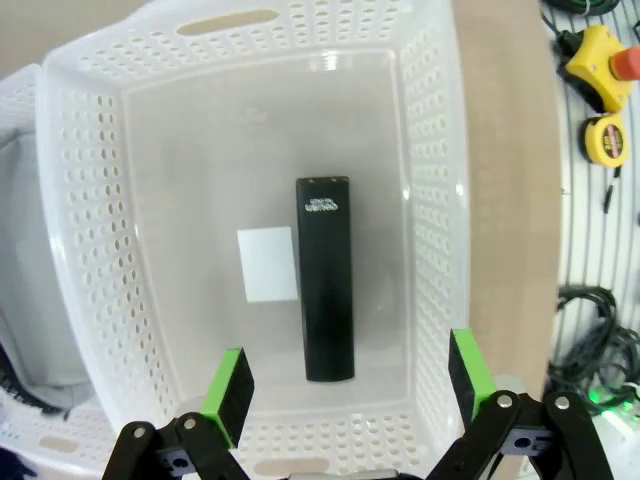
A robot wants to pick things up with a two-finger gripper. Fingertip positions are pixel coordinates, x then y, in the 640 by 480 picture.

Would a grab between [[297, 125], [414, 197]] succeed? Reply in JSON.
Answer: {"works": false, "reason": "slips"}

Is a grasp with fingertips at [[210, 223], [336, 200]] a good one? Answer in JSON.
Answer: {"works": false, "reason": "finger_hits_object"}

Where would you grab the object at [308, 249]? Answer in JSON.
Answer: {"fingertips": [[283, 272], [367, 268]]}

